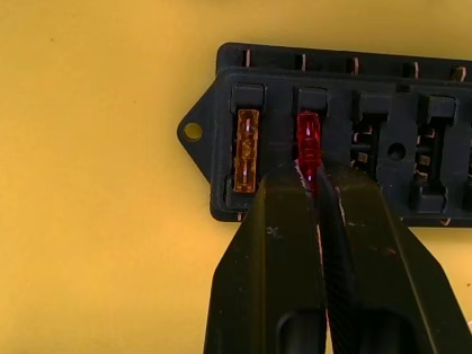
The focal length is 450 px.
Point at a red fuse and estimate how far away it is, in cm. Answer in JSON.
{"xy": [308, 120], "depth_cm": 10.1}
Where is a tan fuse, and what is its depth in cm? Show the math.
Pixel: (248, 118)
Edge pixels: (244, 192), (248, 110)
Span in pixels = √((248 − 244)² + (192 − 110)²) = 82 px
True span ≈ 1.8 cm
Depth = focal length × true span / span in pixels = 450 × 1.8 / 82 = 9.9 cm
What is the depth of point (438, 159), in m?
0.109
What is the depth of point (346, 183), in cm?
8.8
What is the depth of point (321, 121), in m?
0.103
